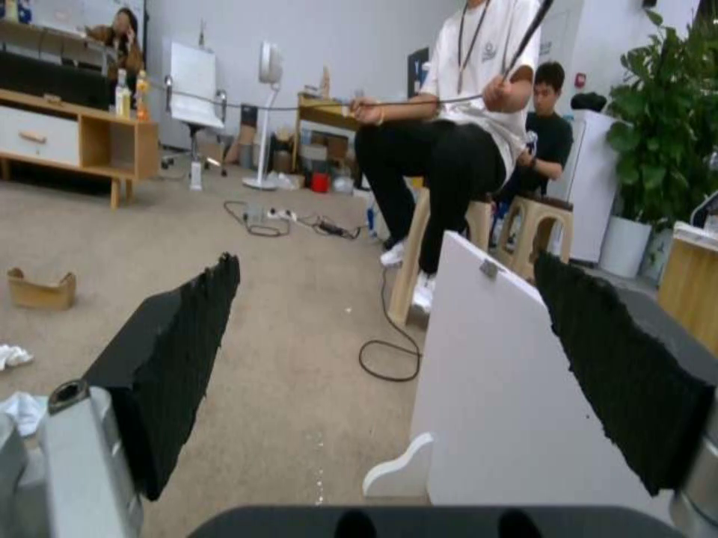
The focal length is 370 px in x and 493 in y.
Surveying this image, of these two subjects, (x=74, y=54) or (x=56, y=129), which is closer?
(x=56, y=129)

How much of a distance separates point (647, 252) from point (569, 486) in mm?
3571

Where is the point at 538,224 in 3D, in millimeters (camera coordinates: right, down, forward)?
(1046, -197, 2156)

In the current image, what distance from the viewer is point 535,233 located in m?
2.19

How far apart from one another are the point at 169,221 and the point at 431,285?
1.55 m

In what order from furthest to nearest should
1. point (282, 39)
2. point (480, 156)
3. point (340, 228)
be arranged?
1. point (282, 39)
2. point (340, 228)
3. point (480, 156)

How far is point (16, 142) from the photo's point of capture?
192.8 centimetres

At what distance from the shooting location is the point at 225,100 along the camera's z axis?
12.121ft

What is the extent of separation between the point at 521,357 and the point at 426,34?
205.62 inches

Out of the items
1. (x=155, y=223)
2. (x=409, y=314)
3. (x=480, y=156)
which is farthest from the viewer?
(x=155, y=223)

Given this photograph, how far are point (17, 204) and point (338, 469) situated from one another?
2.05 metres

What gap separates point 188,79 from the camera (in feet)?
11.88

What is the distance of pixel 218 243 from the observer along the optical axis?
189.9 cm

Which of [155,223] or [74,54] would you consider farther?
[74,54]

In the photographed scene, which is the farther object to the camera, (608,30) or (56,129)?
(608,30)

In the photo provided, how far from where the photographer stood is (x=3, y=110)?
6.231 feet

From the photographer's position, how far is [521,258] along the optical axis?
2186 mm

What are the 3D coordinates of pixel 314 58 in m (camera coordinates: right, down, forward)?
(-0.627, -2.109, 4.858)

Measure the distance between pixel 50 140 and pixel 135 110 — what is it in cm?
43.8

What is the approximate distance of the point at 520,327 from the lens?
0.51 metres

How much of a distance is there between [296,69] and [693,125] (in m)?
4.16

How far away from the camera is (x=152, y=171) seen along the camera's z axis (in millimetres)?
2239

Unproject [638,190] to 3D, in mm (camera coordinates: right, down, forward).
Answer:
(2335, -494, 3065)
